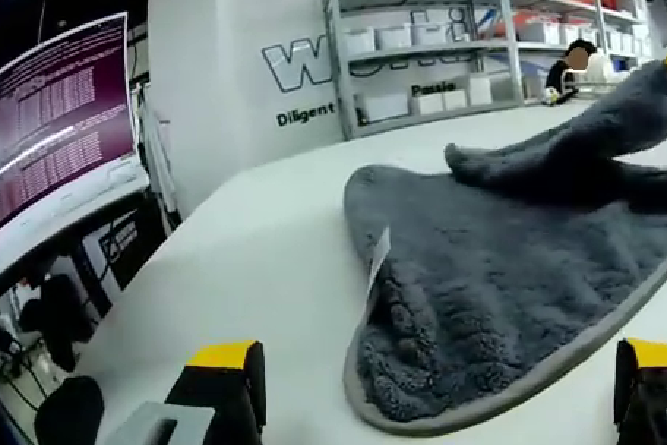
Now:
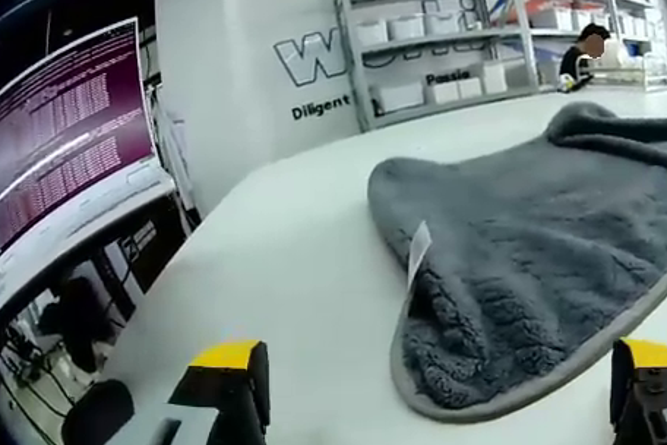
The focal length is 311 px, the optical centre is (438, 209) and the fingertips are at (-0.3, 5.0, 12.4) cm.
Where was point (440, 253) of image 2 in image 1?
[405, 262]
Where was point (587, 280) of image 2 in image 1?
[553, 293]
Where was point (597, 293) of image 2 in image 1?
[561, 308]
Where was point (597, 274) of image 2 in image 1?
[564, 287]
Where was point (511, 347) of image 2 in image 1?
[465, 362]
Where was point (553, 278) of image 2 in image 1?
[518, 291]
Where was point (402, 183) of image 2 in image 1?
[379, 191]
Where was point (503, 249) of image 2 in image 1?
[471, 259]
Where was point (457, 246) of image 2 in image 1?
[424, 255]
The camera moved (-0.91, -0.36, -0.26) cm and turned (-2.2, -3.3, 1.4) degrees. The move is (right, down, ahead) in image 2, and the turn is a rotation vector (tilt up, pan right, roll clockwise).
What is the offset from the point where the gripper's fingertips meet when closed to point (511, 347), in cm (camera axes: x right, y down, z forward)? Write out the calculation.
Same point in image 1: (465, 362)
Lens distortion: too large to triangulate
Depth by eye ≈ 13.1 cm
Right of the camera ≈ 3.4 cm
Down from the camera ≈ 6.4 cm
Offset = (right, down, depth) − fingertips = (3.4, 6.4, 13.1) − (-0.3, 5.0, 12.4) = (3.7, 1.4, 0.7) cm
Would the fingertips close on that exact spot? maybe
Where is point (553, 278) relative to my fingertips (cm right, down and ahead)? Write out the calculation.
Same point in image 1: (518, 291)
Lens distortion: too large to triangulate
Depth by eye ≈ 17.6 cm
Right of the camera ≈ 7.0 cm
Down from the camera ≈ 4.2 cm
Offset = (right, down, depth) − fingertips = (7.0, 4.2, 17.6) − (-0.3, 5.0, 12.4) = (7.3, -0.8, 5.2) cm
Would the fingertips close on that exact spot? no
